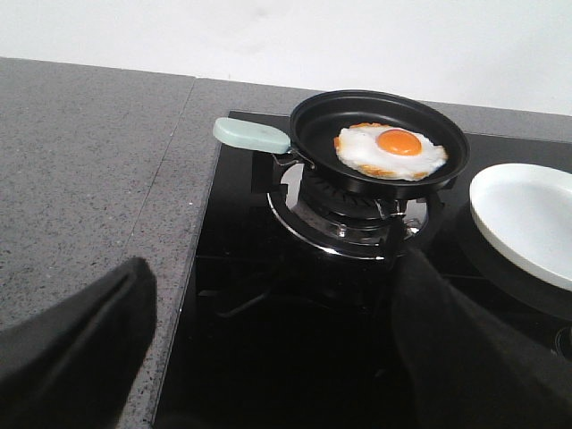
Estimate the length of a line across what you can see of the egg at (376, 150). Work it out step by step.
Real size ≈ 10.3 cm
Opposite edges: (334, 143), (445, 162)
Size in pixels = √((445 - 334)² + (162 - 143)²) = 113 px
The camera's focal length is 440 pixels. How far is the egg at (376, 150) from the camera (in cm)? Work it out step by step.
Distance from the camera = focal length · real size / size in pixels = 440 · 10.3 / 113 = 40.1 cm
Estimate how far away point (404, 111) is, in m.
0.456
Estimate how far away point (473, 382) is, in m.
0.081
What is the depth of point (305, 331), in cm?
33.1
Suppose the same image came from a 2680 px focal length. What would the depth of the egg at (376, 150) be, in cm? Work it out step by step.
Distance from the camera = focal length · real size / size in pixels = 2680 · 10.3 / 113 = 244.3 cm
